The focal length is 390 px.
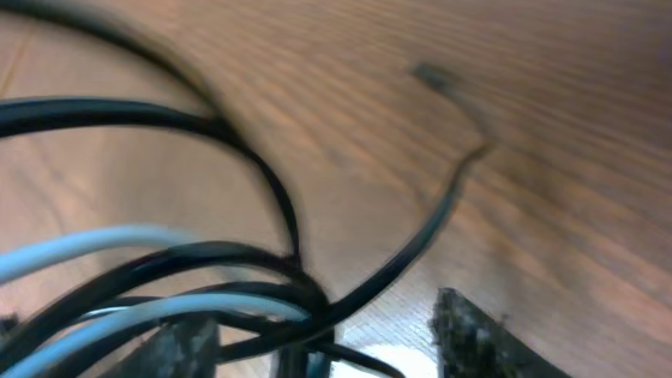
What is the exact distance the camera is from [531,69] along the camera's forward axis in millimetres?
244

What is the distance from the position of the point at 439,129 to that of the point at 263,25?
0.684 feet

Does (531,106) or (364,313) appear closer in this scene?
(531,106)

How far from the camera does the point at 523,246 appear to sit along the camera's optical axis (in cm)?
22.7

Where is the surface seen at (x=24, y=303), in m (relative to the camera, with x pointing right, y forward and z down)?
(-0.415, 0.493, 0.152)

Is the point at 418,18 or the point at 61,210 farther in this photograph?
the point at 61,210

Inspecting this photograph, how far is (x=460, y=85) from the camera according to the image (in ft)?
0.87

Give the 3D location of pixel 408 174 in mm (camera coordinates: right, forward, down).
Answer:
(49, 270, -10)

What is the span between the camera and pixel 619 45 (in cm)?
22.4

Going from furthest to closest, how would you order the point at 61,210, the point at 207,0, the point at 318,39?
the point at 61,210, the point at 207,0, the point at 318,39

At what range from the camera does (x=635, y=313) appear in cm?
19.8

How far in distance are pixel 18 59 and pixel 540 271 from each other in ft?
2.77

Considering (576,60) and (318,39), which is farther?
(318,39)

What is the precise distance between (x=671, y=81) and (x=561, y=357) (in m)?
0.15

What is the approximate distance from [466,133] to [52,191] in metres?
0.54

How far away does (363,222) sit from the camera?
279 mm

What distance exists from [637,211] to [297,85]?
0.818 ft

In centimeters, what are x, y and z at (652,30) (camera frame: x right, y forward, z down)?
(17.1, 21.8, -8.6)

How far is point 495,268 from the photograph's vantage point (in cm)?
23.2

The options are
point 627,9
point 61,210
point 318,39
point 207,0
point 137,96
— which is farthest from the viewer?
point 61,210

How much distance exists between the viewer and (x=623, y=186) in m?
0.21

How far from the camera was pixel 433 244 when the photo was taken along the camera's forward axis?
25.2cm

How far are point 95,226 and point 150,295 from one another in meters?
0.14
